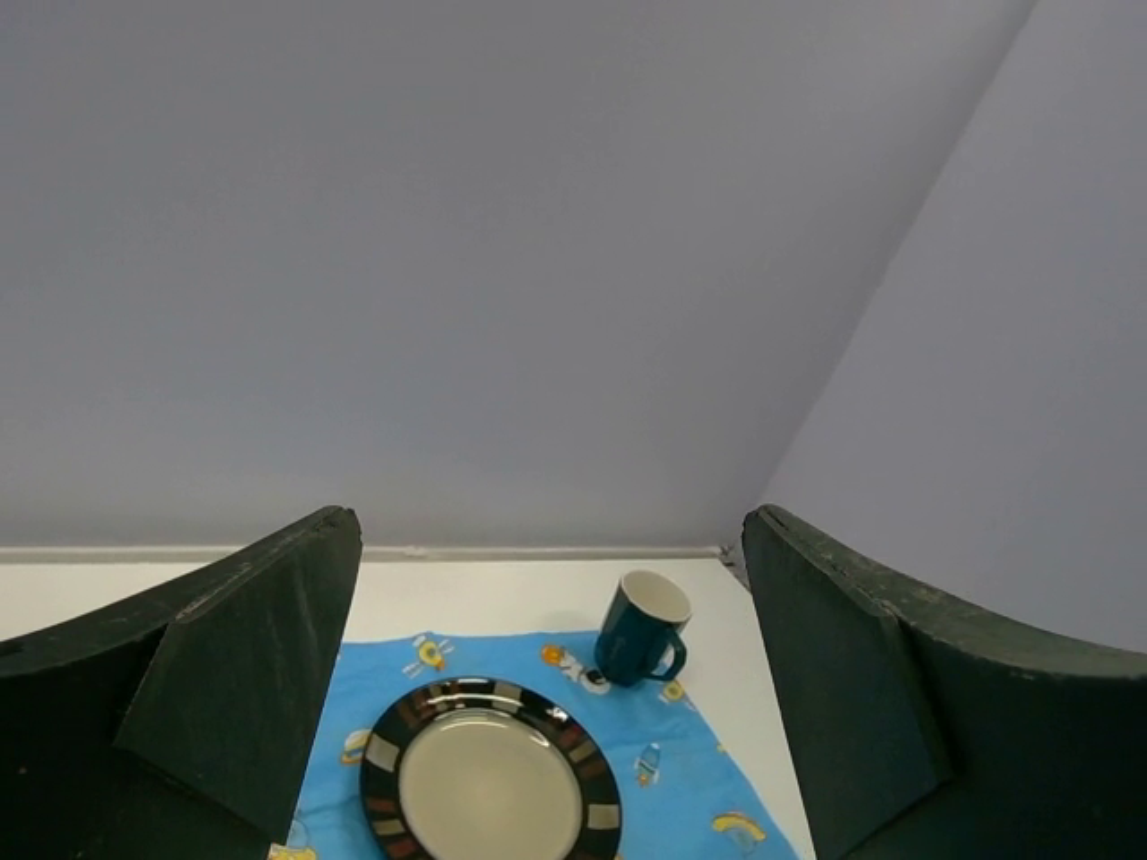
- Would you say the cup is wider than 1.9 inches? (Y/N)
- Y
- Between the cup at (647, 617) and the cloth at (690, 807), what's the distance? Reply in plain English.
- It's about 7.0 inches.
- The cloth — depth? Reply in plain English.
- About 25.7 inches from the camera.
